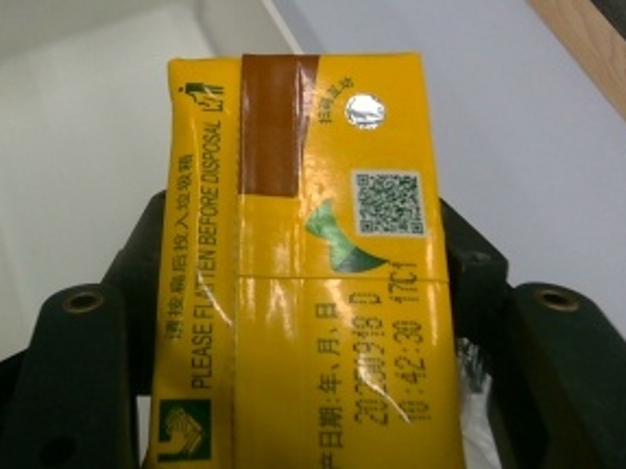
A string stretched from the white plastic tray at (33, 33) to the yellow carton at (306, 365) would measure 32.9 centimeters.
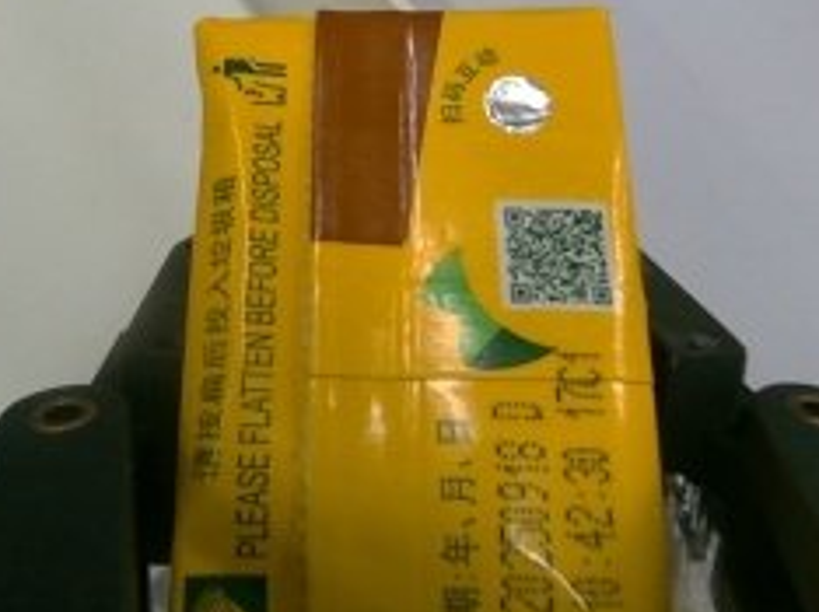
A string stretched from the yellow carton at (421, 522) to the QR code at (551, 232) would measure 3.1 centimeters.
